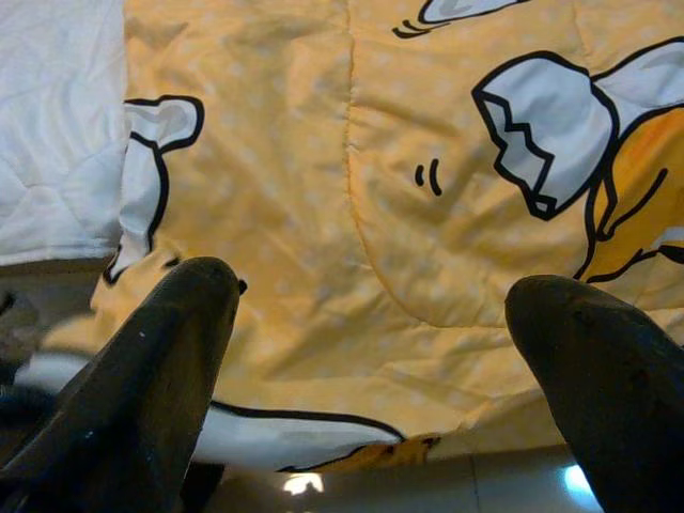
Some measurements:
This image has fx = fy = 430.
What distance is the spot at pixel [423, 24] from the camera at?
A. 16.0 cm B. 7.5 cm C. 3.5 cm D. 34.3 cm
D

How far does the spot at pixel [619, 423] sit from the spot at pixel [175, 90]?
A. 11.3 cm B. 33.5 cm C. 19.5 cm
B

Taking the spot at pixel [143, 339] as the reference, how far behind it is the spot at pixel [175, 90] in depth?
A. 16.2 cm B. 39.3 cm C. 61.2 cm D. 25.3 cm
D

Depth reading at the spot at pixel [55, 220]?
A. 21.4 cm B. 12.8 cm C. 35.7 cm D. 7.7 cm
C

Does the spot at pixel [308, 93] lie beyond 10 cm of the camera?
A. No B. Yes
B

